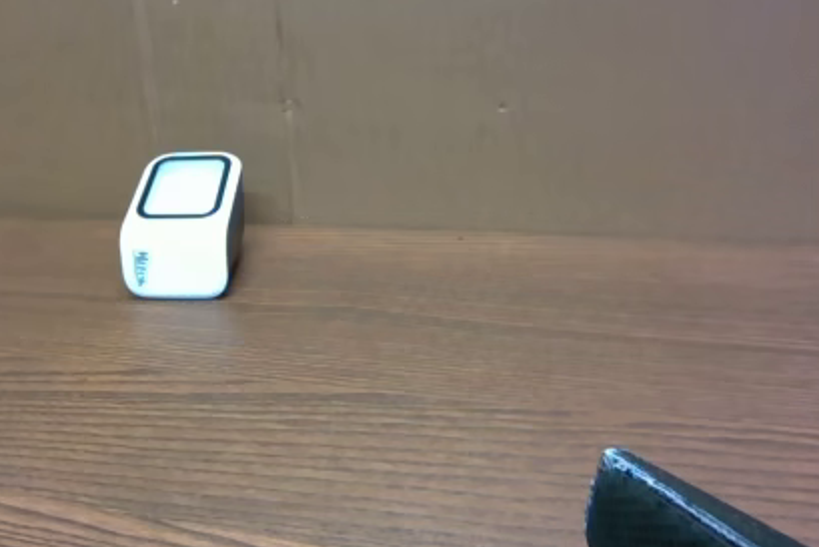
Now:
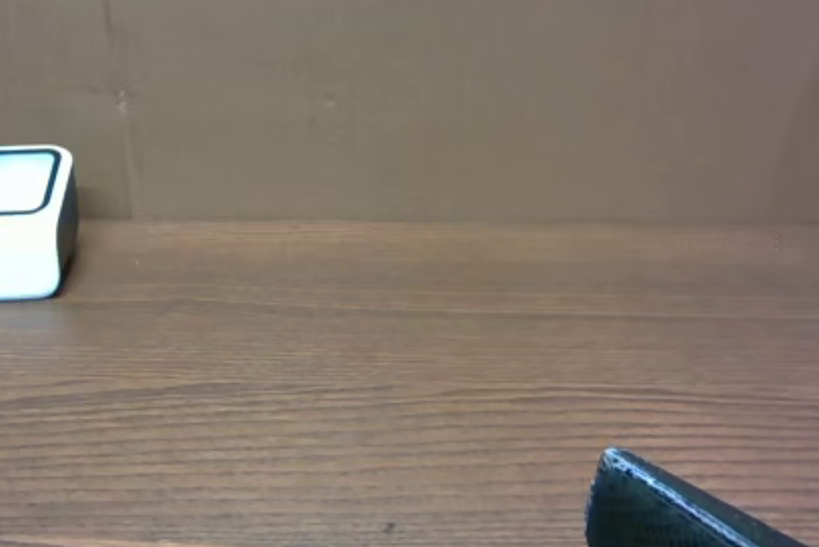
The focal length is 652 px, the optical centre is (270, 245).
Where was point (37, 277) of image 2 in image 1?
[206, 278]
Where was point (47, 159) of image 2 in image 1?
[218, 165]
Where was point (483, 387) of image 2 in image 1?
[677, 422]
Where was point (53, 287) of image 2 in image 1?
[221, 288]
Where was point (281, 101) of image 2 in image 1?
[449, 108]
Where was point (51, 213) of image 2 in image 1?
[221, 217]
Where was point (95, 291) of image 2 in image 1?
[260, 294]
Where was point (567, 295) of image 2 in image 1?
[779, 326]
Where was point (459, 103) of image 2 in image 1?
[649, 109]
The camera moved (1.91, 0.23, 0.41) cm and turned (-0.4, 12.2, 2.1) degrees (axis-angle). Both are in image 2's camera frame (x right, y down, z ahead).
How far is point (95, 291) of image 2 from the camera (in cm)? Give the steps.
Same point in image 1: (260, 294)
Lens distortion: small
Without the rotation = (260, 294) rotated by (0.4, -12.2, -2.1) degrees = (120, 294)
Parallax in x = 120 - 95 = 25 px
Pixels from centre = 120 - 270 = -150 px
Depth = (focal length * move right - pixels from centre * move ahead) / parallax = (652 * 1.91 - (-150) * 0.41) / 25 = (1245.32 - (-61.5)) / 25 = 1306.82 / 25 = 52.3 cm
